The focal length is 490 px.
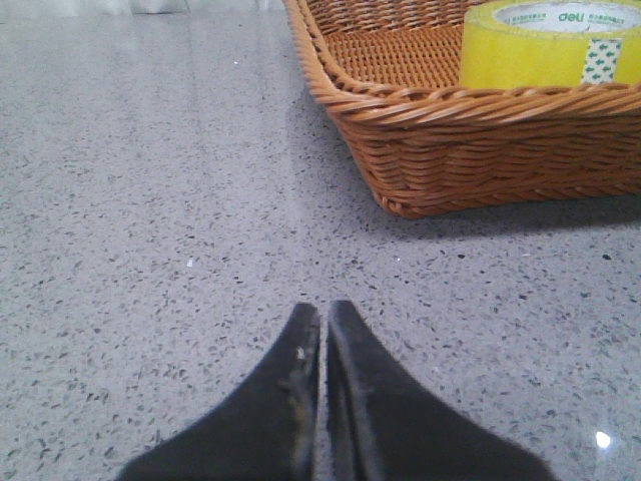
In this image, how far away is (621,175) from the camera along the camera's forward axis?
21.9cm

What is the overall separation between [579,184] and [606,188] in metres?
0.02

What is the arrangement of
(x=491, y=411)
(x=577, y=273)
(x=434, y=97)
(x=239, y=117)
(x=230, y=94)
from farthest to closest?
(x=230, y=94), (x=239, y=117), (x=577, y=273), (x=434, y=97), (x=491, y=411)

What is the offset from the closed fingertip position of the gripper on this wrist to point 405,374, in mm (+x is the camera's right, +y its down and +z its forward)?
(14, -8, -37)

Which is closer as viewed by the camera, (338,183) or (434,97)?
(434,97)

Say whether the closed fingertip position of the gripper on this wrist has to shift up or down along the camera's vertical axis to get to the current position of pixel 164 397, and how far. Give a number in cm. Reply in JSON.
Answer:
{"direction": "down", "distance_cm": 2.2}

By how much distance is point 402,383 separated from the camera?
7.6 centimetres

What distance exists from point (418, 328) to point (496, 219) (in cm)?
7.9

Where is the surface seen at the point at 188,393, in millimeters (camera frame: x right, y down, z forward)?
(-41, 54, 155)

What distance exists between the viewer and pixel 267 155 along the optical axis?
28.4 cm

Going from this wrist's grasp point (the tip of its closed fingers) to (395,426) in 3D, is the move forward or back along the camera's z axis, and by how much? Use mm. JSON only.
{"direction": "back", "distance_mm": 54}

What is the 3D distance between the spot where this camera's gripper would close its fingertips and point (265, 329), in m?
0.06

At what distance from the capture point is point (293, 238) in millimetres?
219

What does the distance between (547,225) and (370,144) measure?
0.307 feet

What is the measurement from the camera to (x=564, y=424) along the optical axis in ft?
0.47

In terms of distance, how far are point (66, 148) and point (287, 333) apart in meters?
0.26

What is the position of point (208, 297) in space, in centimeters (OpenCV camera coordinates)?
(-4.3, 3.0, 19.0)

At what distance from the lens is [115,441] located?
14.3 centimetres

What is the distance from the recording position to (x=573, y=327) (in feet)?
0.57

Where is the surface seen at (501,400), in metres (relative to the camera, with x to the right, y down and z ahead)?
(0.054, 0.054, 0.150)

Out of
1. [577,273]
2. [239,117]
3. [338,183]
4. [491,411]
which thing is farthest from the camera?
[239,117]

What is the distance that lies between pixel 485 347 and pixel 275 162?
156 mm

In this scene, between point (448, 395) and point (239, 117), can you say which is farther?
point (239, 117)

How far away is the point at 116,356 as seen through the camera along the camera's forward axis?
0.551 ft

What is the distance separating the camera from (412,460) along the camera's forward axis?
0.05 m

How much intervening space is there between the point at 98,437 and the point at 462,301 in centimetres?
12.8
